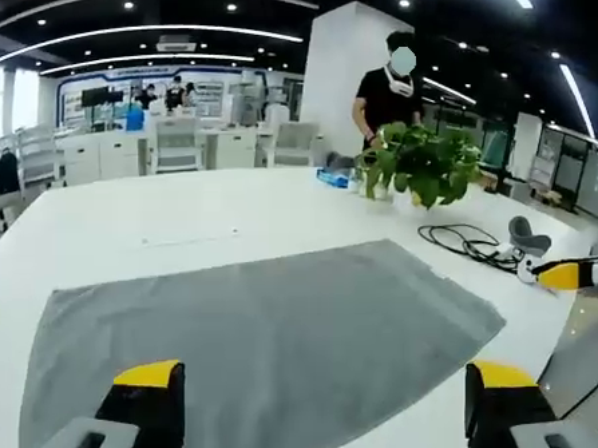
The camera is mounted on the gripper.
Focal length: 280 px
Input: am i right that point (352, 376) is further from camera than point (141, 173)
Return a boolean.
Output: false
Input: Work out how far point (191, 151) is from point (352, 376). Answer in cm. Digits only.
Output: 270.0
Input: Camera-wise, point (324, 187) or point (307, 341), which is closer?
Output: point (307, 341)
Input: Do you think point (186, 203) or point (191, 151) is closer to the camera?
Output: point (186, 203)
